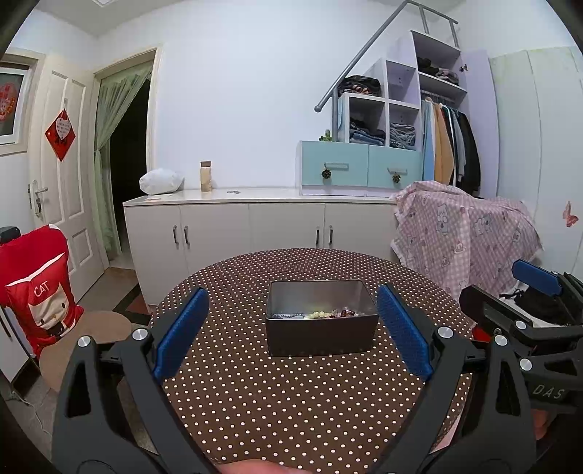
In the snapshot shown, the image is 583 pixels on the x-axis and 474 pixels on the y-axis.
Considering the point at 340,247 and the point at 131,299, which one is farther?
the point at 131,299

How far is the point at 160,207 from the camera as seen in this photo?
41.24 inches

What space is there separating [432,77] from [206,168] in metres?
1.615

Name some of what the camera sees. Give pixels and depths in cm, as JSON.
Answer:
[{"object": "bottle", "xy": [206, 177], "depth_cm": 135.1}, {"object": "brown polka-dot cloth", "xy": [292, 408], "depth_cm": 18.1}, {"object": "pink checked cloth", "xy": [470, 233], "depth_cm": 68.4}, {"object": "dark metal box", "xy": [321, 337], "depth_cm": 24.9}, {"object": "white cabinet", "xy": [255, 226], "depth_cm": 110.5}, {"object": "white bag", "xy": [160, 181], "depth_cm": 125.7}]

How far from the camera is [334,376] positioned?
22.5 centimetres

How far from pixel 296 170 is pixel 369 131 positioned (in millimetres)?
514

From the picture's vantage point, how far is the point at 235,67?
1263 mm

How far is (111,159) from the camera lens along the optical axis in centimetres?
175.6

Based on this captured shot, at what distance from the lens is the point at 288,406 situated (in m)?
0.184

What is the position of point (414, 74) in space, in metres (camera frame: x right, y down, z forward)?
(0.774, -0.959, 1.035)

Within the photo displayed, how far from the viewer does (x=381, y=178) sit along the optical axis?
1176mm

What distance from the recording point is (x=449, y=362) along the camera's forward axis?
5.1 cm

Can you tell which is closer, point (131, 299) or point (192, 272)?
point (192, 272)

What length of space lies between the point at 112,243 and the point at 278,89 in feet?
7.249

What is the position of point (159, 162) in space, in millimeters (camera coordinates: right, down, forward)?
(-1001, -475, 1422)

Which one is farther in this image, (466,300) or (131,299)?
(131,299)

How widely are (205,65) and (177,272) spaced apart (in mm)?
1439

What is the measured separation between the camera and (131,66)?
126.1cm
